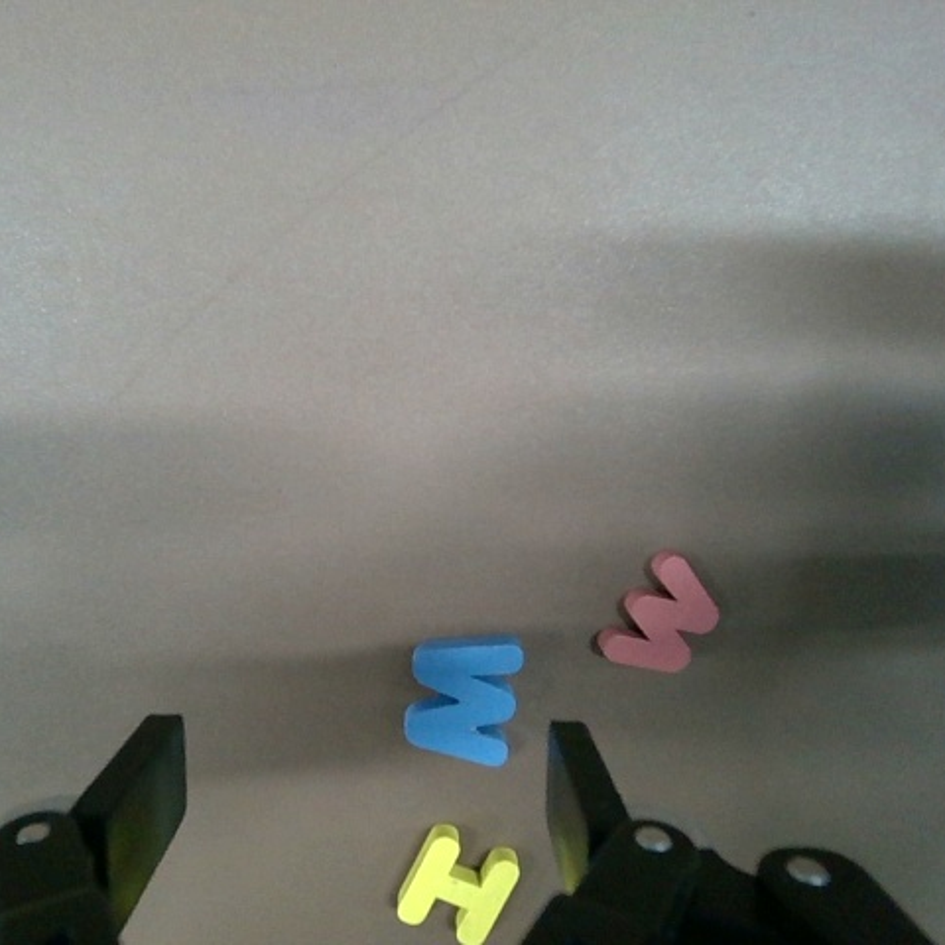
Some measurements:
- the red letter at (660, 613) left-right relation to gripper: right
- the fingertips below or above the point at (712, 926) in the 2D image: above
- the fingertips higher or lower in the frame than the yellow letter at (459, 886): higher
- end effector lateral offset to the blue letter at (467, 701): right by 2.6 cm
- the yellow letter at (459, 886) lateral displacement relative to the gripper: right by 2.4 cm
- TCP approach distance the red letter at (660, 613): 5.7 cm
